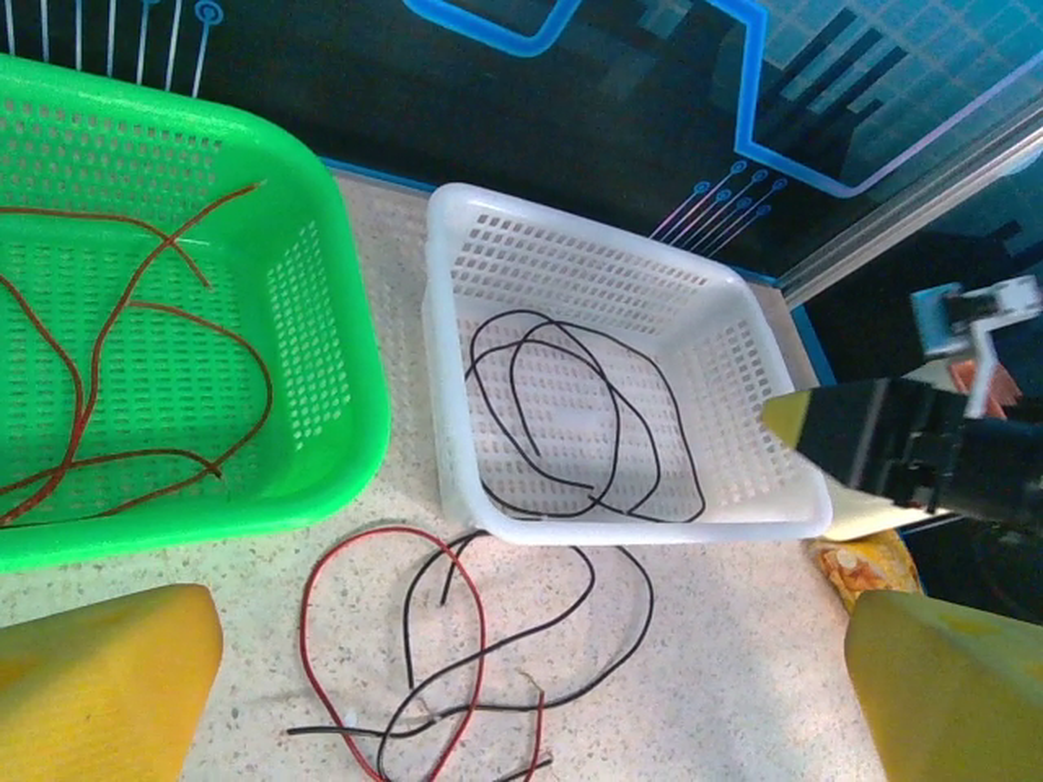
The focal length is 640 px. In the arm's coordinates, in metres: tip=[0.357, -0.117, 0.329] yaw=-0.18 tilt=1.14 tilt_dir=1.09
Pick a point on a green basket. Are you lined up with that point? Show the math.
Green basket: pixel (88, 142)
Going straight down, the gripper lands at: (193, 745)
Error right in the image ≈ -0.148 m
Error up in the image ≈ 0.293 m
Image right, in the arm's axes = (cos(yaw), sin(yaw)) = (cos(-0.18), sin(-0.18)) = (0.984, -0.179)
Image up, in the arm's axes = (-sin(yaw), cos(yaw)) = (0.179, 0.984)
Move = error right × image right + error up × image up = -0.148 × (0.984, -0.179) + 0.293 × (0.179, 0.984) = (-0.093, 0.315) m
Goal = tip + move = (0.357, -0.117) + (-0.093, 0.315) = (0.264, 0.198) m
Distance to move = √((-0.093)² + 0.315²) = 0.328 m
Lined up (within 0.02 m)? 0.328 ≥ 0.02, so no
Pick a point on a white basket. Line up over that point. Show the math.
White basket: pixel (506, 253)
Going straight down, the gripper lands at: (193, 745)
Error right in the image ≈ 0.131 m
Error up in the image ≈ 0.354 m
Image right, in the arm's axes = (cos(yaw), sin(yaw)) = (cos(-0.18), sin(-0.18)) = (0.984, -0.179)
Image up, in the arm's axes = (-sin(yaw), cos(yaw)) = (0.179, 0.984)
Move = error right × image right + error up × image up = 0.131 × (0.984, -0.179) + 0.354 × (0.179, 0.984) = (0.192, 0.325) m
Goal = tip + move = (0.357, -0.117) + (0.192, 0.325) = (0.549, 0.208) m
Distance to move = √(0.192² + 0.325²) = 0.377 m
Lined up to begin with (within 0.02 m)? 0.377 ≥ 0.02, so no
